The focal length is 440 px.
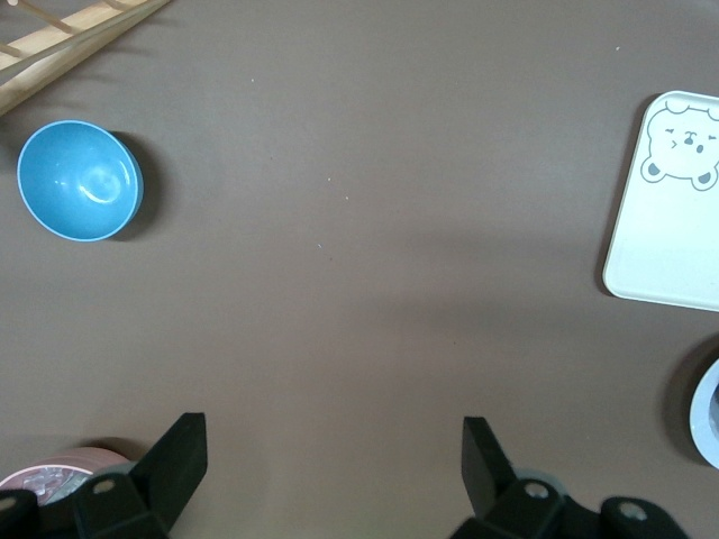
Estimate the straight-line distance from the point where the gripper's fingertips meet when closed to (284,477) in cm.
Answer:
52.9

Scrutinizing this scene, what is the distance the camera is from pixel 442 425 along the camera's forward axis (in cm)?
62.1

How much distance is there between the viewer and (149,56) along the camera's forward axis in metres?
0.516

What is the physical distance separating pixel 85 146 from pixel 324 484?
1.789ft

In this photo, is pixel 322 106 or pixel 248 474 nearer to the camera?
pixel 322 106

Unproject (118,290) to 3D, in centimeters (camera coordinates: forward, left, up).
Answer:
(56.9, 32.1, -2.1)

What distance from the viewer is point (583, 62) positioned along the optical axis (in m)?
0.535

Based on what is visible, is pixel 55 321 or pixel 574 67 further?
pixel 55 321

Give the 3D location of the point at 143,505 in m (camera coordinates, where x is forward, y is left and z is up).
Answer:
(0.093, 0.047, -0.050)

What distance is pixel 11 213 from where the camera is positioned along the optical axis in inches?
21.48

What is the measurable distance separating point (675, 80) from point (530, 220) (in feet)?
0.809

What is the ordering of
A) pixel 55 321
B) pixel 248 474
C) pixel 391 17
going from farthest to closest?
1. pixel 248 474
2. pixel 55 321
3. pixel 391 17

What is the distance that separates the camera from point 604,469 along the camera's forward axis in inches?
25.38

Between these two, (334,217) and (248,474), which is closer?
(334,217)

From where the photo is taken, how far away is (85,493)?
4.01 inches

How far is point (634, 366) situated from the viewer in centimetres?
61.5

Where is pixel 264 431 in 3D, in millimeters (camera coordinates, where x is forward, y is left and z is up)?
(613, 139, -222)

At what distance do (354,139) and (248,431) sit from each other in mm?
424

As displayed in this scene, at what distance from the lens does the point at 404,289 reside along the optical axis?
0.582 m

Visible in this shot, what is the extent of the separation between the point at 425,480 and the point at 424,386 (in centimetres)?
14.7

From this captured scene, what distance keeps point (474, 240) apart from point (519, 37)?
0.253 metres

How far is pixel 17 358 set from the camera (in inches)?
22.88

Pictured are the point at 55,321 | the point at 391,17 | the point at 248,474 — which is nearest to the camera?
the point at 391,17

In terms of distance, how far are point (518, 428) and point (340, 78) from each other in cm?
53.5

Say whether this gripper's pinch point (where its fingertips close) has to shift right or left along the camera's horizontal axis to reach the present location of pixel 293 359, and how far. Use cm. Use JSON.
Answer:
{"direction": "left", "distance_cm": 8.4}

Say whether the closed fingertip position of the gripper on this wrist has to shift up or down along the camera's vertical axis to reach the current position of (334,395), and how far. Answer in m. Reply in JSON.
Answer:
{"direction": "down", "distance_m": 0.107}

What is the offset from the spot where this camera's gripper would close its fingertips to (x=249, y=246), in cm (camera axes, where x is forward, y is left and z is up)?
(39.9, 13.6, 9.8)
